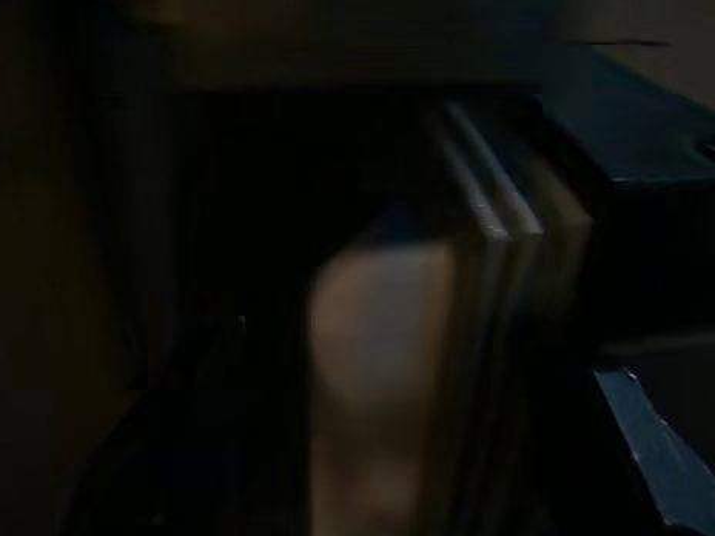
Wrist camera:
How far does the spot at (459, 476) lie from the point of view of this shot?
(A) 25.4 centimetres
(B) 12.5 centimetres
B
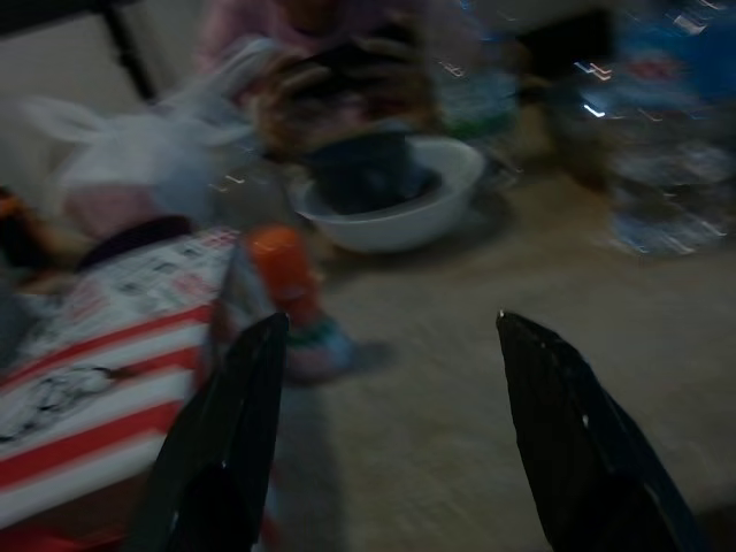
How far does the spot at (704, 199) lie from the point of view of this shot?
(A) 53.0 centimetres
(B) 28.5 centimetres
B
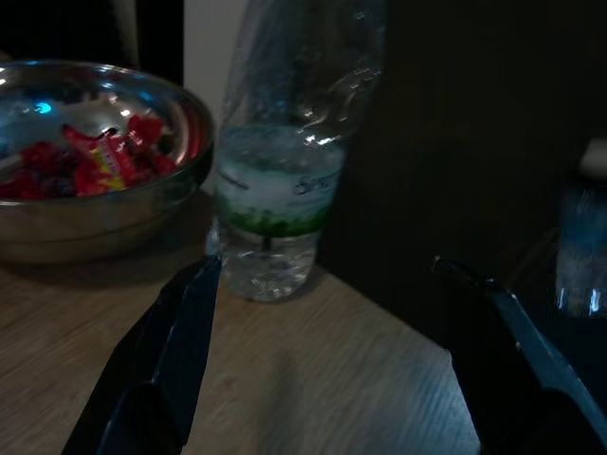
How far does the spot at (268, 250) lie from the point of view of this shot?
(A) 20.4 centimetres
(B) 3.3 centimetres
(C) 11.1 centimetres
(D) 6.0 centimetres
A
